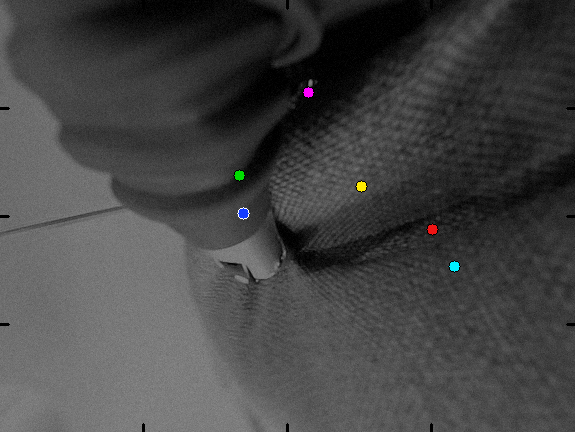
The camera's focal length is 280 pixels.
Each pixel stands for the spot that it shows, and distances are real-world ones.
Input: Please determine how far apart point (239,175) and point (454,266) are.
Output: 2.2 inches.
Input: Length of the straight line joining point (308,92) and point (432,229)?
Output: 1.9 inches.
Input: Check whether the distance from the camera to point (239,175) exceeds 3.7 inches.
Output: No.
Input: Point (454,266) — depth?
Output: 2.7 inches.
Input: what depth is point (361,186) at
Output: 2.9 inches.
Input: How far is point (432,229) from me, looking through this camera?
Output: 3.0 inches.
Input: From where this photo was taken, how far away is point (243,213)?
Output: 2.7 inches.
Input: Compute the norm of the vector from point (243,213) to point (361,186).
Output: 1.3 inches.
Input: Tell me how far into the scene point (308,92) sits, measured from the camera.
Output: 2.8 inches.
